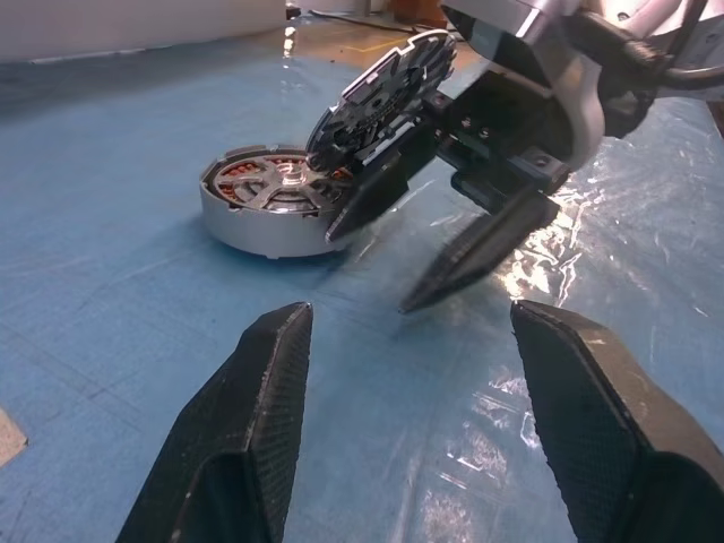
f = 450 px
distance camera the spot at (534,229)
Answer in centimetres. 18
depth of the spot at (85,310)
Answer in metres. 0.19
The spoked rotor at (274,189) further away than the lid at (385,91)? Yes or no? yes
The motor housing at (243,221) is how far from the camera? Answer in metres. 0.21
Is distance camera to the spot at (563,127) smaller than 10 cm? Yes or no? no
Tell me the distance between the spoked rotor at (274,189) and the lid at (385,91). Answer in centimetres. 7
